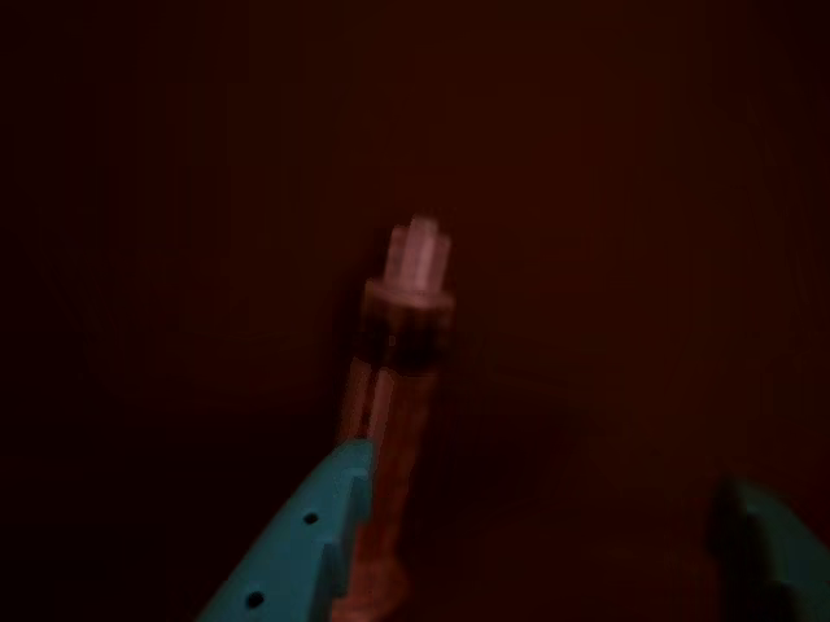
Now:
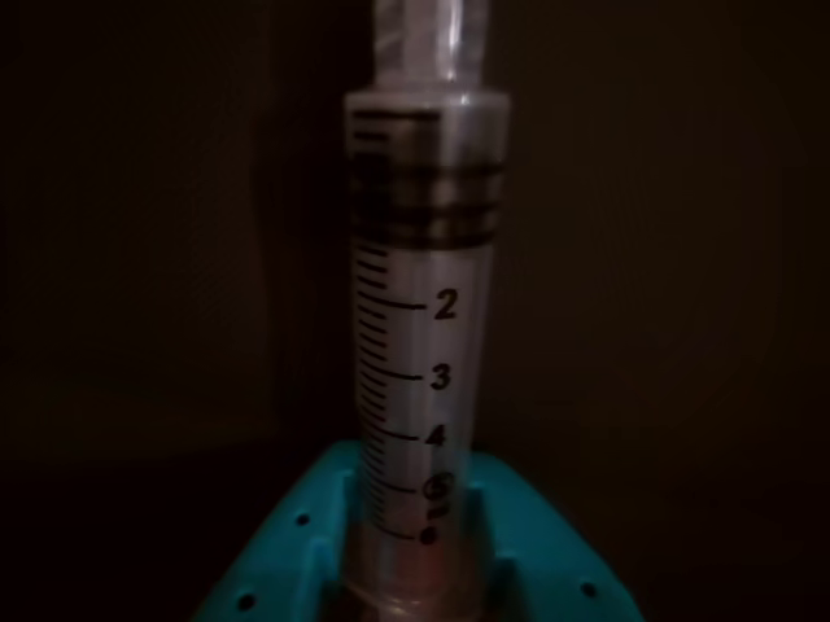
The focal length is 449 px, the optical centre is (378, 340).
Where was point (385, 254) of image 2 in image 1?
moved
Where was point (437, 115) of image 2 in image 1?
moved
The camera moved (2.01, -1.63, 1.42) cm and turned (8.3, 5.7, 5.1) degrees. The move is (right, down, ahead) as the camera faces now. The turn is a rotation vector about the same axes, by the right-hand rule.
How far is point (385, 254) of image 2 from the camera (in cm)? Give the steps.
In image 1: it moved, so can't triangulate
Depth by eye ≈ 8.0 cm
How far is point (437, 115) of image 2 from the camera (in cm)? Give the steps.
In image 1: it moved, so can't triangulate
Depth by eye ≈ 6.9 cm
